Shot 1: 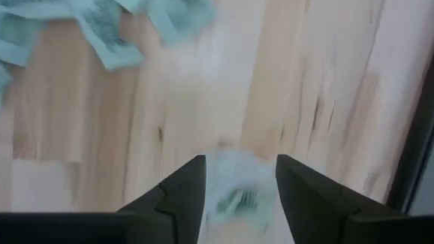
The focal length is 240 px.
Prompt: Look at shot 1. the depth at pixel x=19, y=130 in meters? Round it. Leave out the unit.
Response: 0.17

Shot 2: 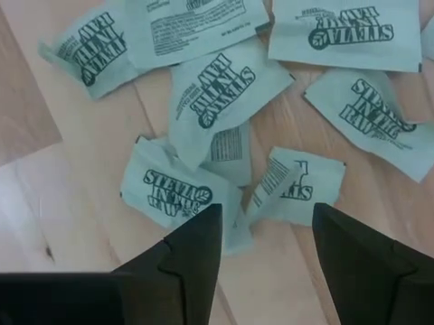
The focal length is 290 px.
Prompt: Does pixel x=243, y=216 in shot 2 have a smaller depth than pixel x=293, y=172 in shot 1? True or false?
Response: False

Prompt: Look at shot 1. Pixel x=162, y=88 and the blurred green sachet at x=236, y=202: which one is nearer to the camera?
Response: pixel x=162, y=88

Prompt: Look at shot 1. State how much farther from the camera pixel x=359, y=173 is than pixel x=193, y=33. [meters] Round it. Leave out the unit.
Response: 0.09

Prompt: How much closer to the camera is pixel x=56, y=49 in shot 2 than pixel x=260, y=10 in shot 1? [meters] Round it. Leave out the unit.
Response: 0.07

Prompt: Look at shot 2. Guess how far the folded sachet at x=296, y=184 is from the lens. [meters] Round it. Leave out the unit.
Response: 0.13

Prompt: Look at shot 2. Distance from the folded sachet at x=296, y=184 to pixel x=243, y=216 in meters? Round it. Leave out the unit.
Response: 0.03

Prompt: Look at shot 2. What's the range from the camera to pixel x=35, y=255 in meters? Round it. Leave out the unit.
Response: 0.16

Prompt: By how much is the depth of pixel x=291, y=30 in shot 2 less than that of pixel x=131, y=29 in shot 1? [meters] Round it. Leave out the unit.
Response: 0.06

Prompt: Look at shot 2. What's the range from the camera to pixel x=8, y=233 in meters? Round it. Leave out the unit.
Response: 0.16

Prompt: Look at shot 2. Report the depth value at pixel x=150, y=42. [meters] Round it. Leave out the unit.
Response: 0.13

